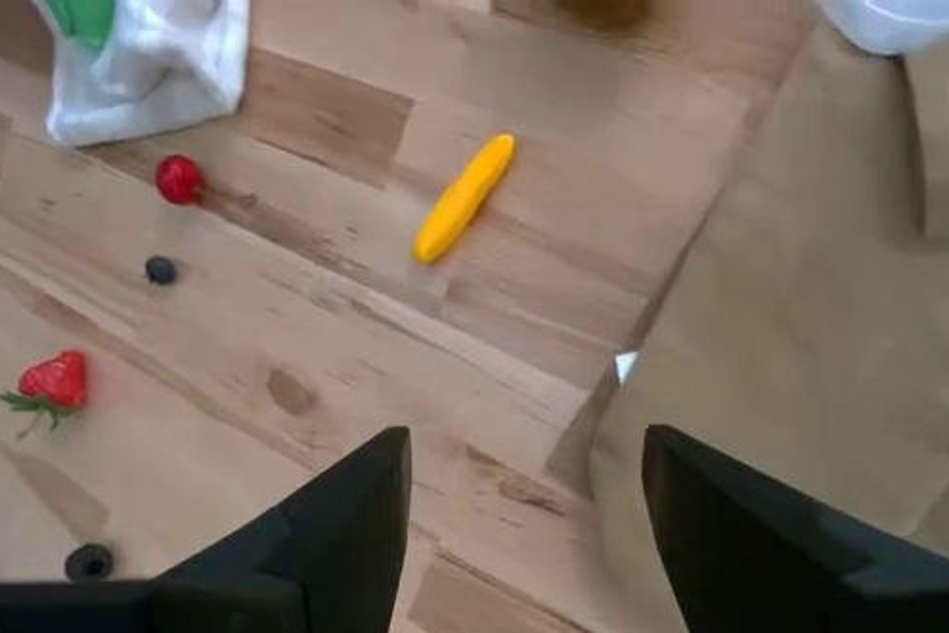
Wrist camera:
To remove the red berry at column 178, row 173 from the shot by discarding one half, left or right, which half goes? left
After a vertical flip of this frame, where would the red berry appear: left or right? left
